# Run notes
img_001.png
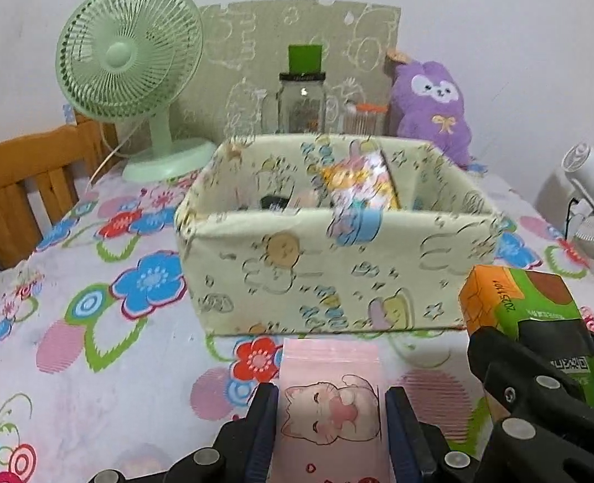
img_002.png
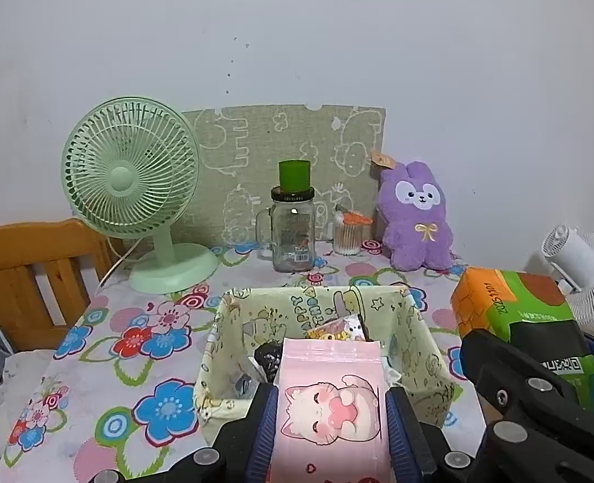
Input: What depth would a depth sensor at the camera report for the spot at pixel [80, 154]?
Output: 409 mm
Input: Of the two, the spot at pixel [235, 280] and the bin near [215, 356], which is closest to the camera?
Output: the bin near [215, 356]
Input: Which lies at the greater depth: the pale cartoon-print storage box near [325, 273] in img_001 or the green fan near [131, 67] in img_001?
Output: the green fan
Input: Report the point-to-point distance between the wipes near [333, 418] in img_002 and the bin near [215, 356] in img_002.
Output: 190 mm
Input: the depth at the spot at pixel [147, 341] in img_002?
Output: 430 mm
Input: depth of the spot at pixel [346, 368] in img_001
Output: 119 mm
